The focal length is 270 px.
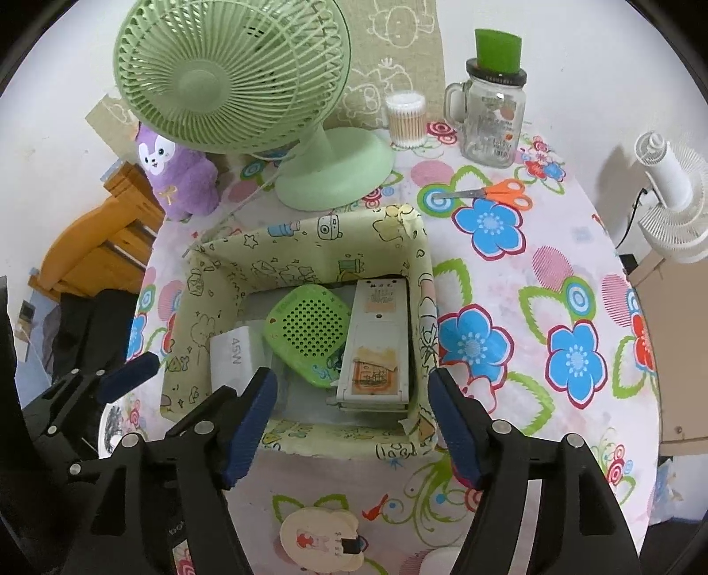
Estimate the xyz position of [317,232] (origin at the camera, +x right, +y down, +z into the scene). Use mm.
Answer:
(-25, -51, 194)

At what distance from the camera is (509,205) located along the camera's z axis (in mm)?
271

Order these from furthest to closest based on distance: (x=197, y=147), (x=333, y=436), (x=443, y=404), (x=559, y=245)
1. (x=559, y=245)
2. (x=197, y=147)
3. (x=333, y=436)
4. (x=443, y=404)

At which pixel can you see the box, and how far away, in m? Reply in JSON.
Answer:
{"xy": [305, 442], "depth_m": 0.133}

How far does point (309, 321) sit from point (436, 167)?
260mm

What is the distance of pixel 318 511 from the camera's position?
189 millimetres

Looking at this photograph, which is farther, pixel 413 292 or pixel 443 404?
pixel 413 292

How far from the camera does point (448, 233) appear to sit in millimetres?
275

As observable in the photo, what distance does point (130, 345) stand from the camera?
32.8 centimetres

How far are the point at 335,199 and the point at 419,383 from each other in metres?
0.253

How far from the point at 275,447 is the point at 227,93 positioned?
24.1 centimetres

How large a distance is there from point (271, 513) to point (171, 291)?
0.329 metres

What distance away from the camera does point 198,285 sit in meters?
0.213

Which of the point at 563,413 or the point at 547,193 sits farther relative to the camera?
the point at 547,193

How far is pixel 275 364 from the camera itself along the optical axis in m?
0.218

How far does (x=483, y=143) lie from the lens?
0.269 metres

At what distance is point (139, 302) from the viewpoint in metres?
0.358

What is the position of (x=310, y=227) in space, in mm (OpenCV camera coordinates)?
(-30, -54, 191)
